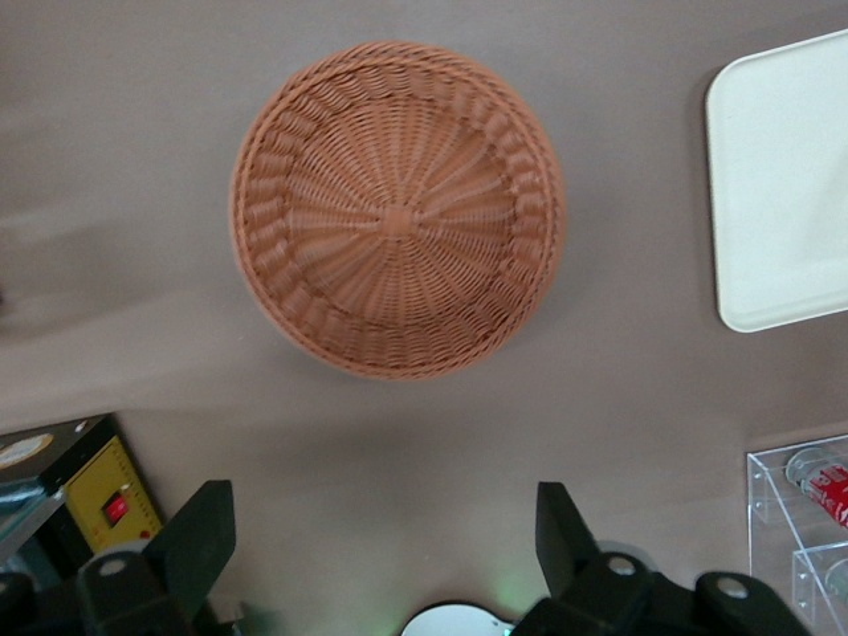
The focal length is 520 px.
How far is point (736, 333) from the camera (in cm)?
54.7
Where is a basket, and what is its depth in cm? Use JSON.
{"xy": [396, 212], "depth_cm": 48.5}
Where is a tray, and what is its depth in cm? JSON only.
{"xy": [781, 199], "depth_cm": 49.7}
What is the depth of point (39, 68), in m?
0.454
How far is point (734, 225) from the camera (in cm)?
50.5
